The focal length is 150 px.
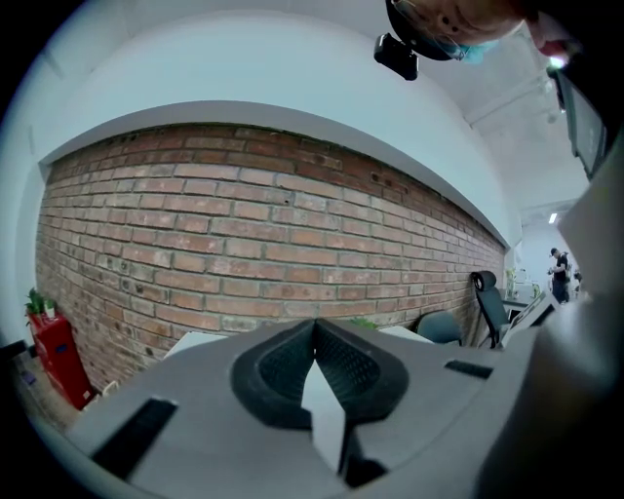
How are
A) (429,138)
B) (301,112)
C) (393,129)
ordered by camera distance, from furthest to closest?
(429,138) → (393,129) → (301,112)

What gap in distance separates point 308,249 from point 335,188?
0.239 meters

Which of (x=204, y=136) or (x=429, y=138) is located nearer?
(x=204, y=136)

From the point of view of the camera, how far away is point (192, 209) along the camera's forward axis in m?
0.364

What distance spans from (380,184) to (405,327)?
646mm

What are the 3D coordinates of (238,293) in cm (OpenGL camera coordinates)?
(-21.6, -13.2, -39.3)

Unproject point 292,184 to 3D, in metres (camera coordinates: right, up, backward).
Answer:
(-0.066, 0.208, -0.451)

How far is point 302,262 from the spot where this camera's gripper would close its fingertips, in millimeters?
343

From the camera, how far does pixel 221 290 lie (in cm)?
38.1

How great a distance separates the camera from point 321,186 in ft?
1.570

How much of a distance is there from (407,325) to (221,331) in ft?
2.440

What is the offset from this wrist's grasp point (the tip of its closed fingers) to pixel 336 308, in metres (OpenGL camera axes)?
(0.075, -0.149, -0.363)

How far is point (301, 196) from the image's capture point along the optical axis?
1.506ft

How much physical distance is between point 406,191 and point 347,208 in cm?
34.8

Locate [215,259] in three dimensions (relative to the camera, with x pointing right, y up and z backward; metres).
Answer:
(-0.278, -0.032, -0.380)

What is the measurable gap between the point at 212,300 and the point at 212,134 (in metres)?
0.557

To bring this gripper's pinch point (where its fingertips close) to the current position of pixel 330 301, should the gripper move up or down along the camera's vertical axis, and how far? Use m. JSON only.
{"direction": "down", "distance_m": 0.122}

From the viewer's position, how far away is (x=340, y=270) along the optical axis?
48.3 centimetres

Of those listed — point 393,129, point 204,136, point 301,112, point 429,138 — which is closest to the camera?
point 301,112

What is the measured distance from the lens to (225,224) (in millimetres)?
392

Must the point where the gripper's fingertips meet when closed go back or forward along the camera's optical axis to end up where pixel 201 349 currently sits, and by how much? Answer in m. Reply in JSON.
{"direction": "back", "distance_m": 0.058}

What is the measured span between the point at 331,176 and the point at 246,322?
554 mm

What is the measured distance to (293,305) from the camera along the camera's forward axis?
0.436 m

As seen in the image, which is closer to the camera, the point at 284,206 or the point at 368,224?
the point at 284,206

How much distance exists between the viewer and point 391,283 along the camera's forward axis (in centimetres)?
54.2

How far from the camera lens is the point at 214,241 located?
38.1cm

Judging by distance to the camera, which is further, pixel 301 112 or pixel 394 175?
pixel 394 175
